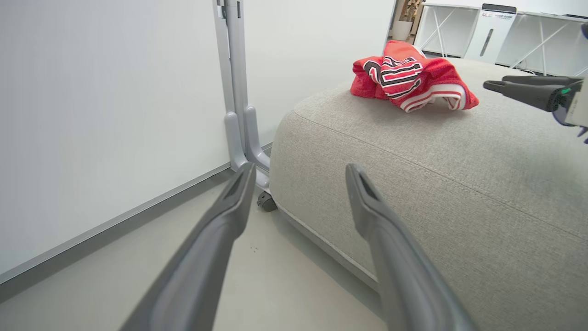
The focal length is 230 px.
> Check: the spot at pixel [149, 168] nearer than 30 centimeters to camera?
no
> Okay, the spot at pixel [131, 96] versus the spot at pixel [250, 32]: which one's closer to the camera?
spot at pixel [131, 96]
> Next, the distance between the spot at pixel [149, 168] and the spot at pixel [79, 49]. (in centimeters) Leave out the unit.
26.0
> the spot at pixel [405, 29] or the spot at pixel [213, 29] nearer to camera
spot at pixel [213, 29]
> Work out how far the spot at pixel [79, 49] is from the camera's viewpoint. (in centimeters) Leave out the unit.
34.3
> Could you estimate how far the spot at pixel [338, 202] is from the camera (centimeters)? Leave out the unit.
36.8
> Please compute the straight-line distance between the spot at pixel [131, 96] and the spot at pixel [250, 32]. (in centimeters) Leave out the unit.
32.0
